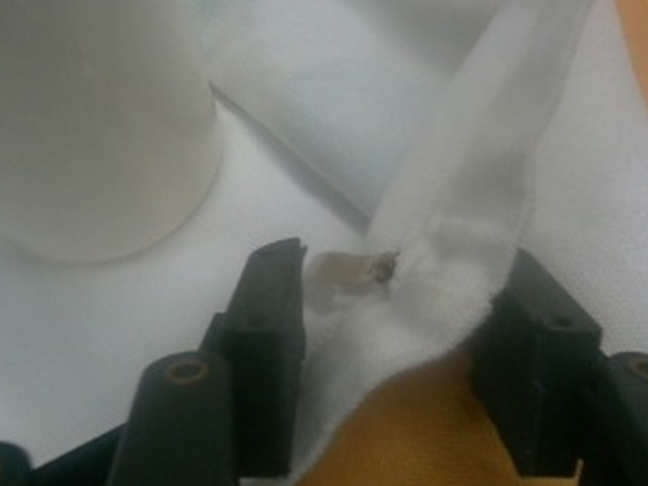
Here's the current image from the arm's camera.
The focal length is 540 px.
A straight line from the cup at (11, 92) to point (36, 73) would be 0.2in long.
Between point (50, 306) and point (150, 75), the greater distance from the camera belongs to point (50, 306).
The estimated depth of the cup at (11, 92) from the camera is 3.4in.
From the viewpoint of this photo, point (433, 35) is 6.2in away.
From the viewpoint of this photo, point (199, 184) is 5.6in away.
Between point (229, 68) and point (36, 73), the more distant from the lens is point (229, 68).
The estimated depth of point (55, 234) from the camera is 4.9in.
